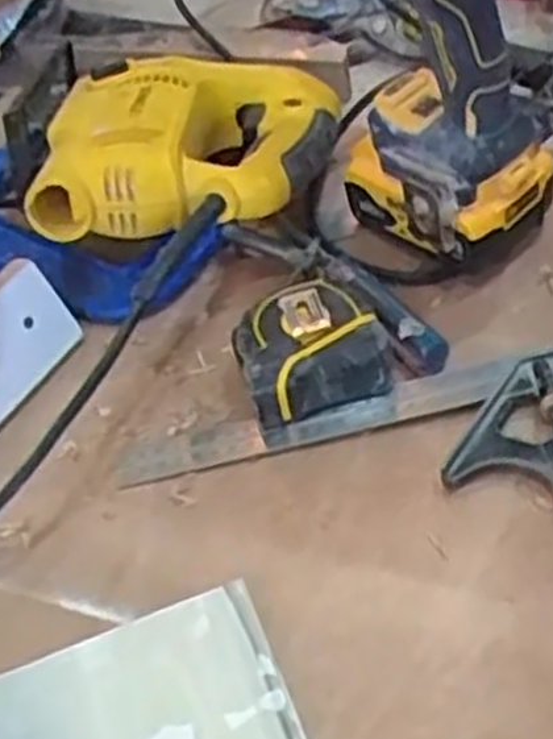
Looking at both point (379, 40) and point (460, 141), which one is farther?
point (379, 40)

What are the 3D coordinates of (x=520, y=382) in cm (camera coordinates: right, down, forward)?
(13.5, 0.7, 57.4)

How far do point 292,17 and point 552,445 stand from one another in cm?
47.8

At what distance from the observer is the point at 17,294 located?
0.615 meters

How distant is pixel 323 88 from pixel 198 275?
18.4cm

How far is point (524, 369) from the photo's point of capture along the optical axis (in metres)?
0.576

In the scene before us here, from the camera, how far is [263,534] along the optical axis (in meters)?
0.548

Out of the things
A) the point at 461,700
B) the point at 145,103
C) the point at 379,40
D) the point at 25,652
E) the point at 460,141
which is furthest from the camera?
the point at 379,40

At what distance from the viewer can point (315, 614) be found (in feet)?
1.678

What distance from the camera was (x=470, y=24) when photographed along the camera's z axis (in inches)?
21.18

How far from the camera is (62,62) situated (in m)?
0.766

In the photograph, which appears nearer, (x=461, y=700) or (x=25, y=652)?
(x=461, y=700)

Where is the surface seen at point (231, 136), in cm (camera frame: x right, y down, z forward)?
(-3.2, -16.5, 73.7)

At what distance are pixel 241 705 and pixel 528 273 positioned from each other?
1.056ft

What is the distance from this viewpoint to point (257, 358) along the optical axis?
1.896 ft

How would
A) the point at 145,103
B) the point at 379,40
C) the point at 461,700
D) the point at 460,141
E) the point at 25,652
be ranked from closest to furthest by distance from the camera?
the point at 461,700
the point at 25,652
the point at 460,141
the point at 145,103
the point at 379,40

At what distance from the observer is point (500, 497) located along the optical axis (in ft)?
1.775

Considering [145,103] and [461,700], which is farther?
[145,103]

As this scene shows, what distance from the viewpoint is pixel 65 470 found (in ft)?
1.965

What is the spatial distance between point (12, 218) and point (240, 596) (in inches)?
13.46

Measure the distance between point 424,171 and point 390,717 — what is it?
304mm

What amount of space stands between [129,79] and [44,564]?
1.096 feet

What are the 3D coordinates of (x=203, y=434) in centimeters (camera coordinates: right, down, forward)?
(-4.1, 3.7, 59.7)
